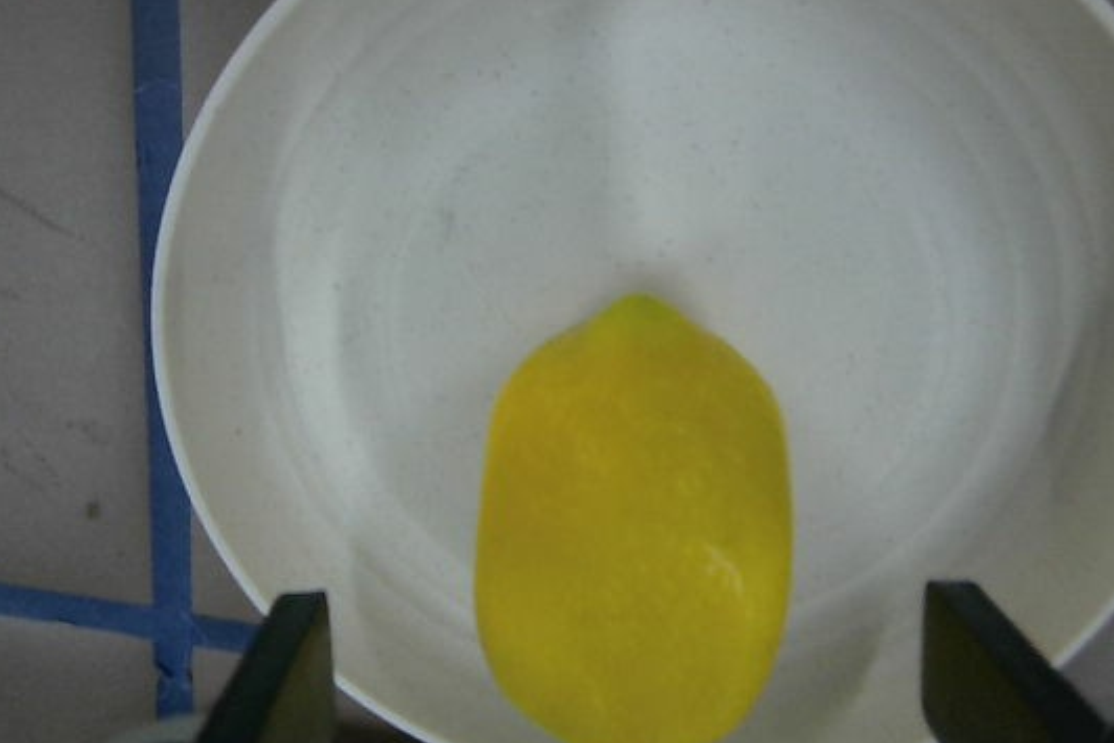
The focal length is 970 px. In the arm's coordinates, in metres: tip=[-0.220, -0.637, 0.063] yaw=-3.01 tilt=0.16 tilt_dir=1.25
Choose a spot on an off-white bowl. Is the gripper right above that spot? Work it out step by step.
Off-white bowl: pixel (750, 74)
Spot straight below the gripper: (620, 607)
Offset right in the picture ≈ 0.024 m
Offset up in the picture ≈ 0.083 m
Picture right, in the arm's axes = (cos(yaw), sin(yaw)) = (cos(-3.01), sin(-3.01)) = (-0.991, -0.131)
Picture up, in the arm's axes = (-sin(yaw), cos(yaw)) = (0.131, -0.991)
Move = offset right × picture right + offset up × picture up = 0.024 × (-0.991, -0.131) + 0.083 × (0.131, -0.991) = (-0.013, -0.085) m
Target = tip + move = (-0.220, -0.637) + (-0.013, -0.085) = (-0.233, -0.722) m
Distance to move = √((-0.013)² + (-0.085)²) = 0.086 m
Lined up (within 0.02 m)? 0.086 ≥ 0.02, so no
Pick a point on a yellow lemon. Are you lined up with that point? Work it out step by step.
Yellow lemon: pixel (635, 509)
Spot straight below the gripper: (620, 607)
Offset right in the picture ≈ 0.002 m
Offset up in the picture ≈ 0.019 m
Picture right, in the arm's axes = (cos(yaw), sin(yaw)) = (cos(-3.01), sin(-3.01)) = (-0.991, -0.131)
Picture up, in the arm's axes = (-sin(yaw), cos(yaw)) = (0.131, -0.991)
Move = offset right × picture right + offset up × picture up = 0.002 × (-0.991, -0.131) + 0.019 × (0.131, -0.991) = (0.001, -0.019) m
Target = tip + move = (-0.220, -0.637) + (0.001, -0.019) = (-0.219, -0.656) m
Distance to move = √(0.001² + (-0.019)²) = 0.019 m
Lined up (within 0.02 m)? 0.019 < 0.02, so yes
